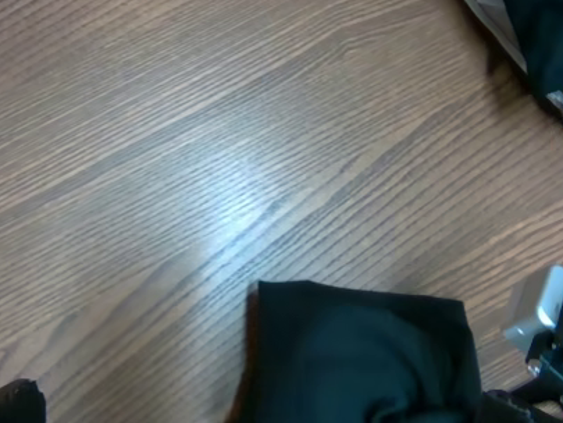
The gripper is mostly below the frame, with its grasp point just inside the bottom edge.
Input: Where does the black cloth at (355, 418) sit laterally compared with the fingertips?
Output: 5.9 centimetres right
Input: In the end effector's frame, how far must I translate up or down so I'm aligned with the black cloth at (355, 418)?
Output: 15.3 centimetres down
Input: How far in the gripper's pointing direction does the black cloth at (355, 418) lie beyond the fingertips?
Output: 13.9 centimetres
